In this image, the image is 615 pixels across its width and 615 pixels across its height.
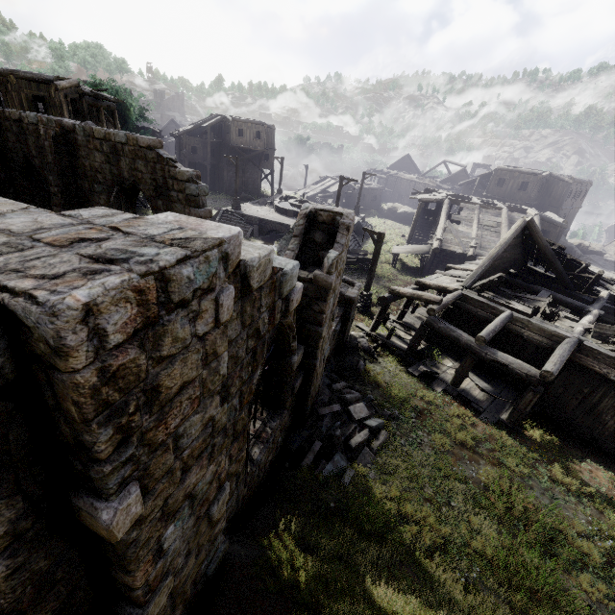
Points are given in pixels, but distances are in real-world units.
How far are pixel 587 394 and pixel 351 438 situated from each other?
9444 mm

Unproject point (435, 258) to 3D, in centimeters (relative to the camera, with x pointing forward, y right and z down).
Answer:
(2486, 1037, -400)

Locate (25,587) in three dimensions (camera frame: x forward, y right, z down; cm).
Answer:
(187, -171, 170)

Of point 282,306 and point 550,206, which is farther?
point 550,206

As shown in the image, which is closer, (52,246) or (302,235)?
(52,246)

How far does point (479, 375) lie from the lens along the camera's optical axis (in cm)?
1391

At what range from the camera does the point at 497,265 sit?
16484 mm

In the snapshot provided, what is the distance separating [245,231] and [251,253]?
87.0 ft

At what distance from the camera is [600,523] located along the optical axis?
8508 millimetres

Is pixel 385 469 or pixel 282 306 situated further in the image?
pixel 385 469

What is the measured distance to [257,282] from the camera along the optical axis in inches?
142

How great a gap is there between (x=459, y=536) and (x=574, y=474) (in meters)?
5.66

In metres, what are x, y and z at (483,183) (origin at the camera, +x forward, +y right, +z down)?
(38.53, 22.10, -15.59)

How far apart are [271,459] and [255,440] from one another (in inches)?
52.3

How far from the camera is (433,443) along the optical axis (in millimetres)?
9805

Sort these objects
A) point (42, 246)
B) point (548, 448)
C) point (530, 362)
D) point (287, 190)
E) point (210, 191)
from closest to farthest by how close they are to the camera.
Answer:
point (42, 246), point (548, 448), point (530, 362), point (210, 191), point (287, 190)

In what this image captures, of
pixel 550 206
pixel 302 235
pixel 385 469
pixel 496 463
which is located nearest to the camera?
pixel 302 235

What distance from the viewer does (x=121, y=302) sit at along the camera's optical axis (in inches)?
60.5

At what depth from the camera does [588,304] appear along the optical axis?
1579 cm

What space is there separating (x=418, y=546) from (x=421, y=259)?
2463 centimetres

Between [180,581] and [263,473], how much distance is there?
3903 millimetres

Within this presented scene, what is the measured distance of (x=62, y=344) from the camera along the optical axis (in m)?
1.33

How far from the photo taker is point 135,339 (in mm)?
1700
